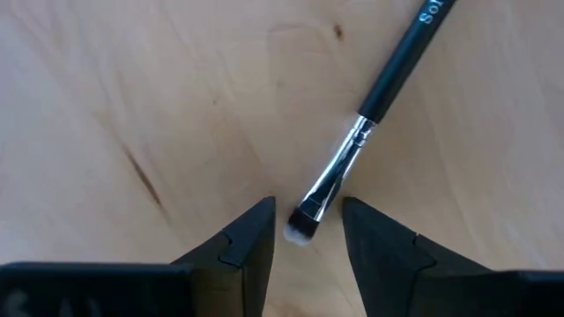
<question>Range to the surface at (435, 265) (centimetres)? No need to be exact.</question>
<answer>6 cm.</answer>
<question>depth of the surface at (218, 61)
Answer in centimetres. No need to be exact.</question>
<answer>9 cm.</answer>
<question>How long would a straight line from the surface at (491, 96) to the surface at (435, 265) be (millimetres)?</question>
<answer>64 mm.</answer>
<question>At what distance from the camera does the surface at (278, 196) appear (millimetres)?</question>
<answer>105 mm.</answer>
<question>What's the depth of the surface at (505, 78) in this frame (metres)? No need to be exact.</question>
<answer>0.09 m.</answer>
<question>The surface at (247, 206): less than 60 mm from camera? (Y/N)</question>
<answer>N.</answer>
